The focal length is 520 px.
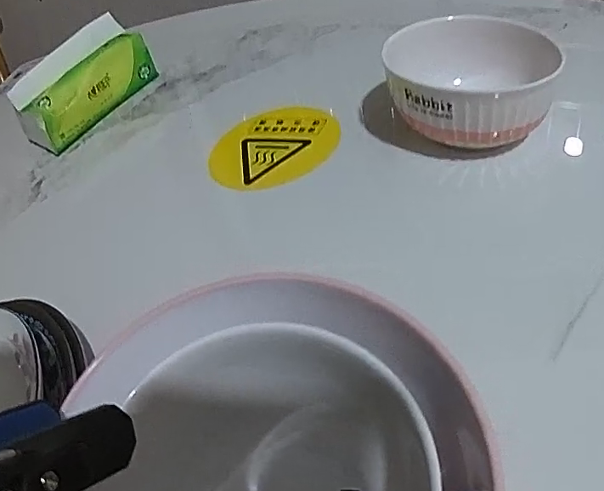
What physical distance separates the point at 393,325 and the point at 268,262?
0.511ft

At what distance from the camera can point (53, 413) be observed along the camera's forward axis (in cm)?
15.5

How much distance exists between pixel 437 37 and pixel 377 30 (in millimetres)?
159

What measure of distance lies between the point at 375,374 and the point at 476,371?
0.094m

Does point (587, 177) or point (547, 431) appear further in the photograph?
point (587, 177)

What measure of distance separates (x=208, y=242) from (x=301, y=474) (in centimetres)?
18.8

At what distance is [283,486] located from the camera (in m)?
0.167

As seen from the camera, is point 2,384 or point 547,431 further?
point 2,384

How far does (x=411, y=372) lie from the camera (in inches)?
5.77

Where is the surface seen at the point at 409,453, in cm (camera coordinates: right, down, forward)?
(3.0, 5.9, 13.8)

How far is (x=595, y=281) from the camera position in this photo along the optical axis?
0.241 meters

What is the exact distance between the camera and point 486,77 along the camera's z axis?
1.168 feet

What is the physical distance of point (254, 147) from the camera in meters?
0.385

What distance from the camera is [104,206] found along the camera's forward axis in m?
0.389

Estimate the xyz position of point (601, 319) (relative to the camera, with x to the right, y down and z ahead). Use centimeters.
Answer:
(14.6, 3.2, 22.5)

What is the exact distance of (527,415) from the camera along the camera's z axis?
20.3 cm

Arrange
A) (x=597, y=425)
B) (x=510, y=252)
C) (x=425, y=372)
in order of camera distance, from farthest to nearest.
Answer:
(x=510, y=252), (x=597, y=425), (x=425, y=372)

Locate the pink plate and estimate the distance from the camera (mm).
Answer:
(339, 300), 163 mm
